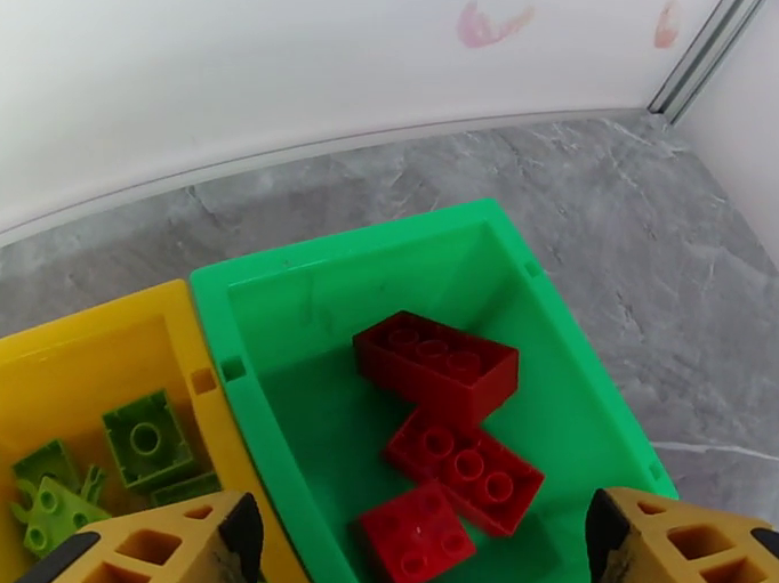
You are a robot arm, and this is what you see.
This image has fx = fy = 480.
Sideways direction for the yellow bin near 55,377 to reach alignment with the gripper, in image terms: right.
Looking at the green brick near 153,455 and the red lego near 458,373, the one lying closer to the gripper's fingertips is the red lego.
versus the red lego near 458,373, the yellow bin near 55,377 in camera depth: closer
